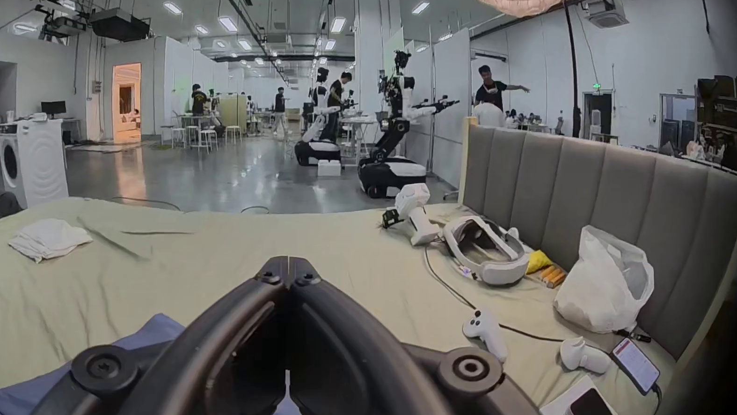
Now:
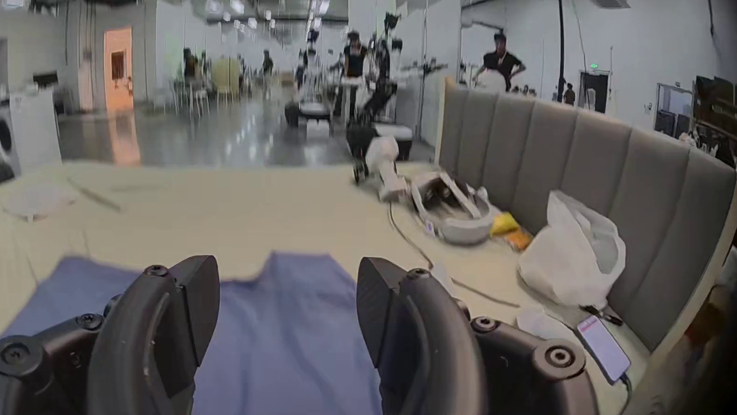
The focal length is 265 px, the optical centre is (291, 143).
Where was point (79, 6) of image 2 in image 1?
[90, 38]
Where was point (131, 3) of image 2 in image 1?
[140, 39]
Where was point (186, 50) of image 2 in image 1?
[195, 87]
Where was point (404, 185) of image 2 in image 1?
[437, 229]
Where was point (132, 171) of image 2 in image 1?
[146, 212]
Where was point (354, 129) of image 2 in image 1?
[368, 168]
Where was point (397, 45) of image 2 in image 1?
[409, 83]
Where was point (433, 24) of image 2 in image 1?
[442, 60]
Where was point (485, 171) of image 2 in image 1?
[514, 210]
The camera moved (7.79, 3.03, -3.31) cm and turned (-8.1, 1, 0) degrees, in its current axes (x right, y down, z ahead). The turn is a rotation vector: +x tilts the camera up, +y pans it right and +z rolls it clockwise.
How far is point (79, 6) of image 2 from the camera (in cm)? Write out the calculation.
In image 1: (90, 38)
Lens distortion: too large to triangulate
Estimated depth ~ 490.8 cm
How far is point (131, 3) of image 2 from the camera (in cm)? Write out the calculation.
In image 1: (140, 39)
Lens distortion: too large to triangulate
Estimated depth ~ 555.5 cm
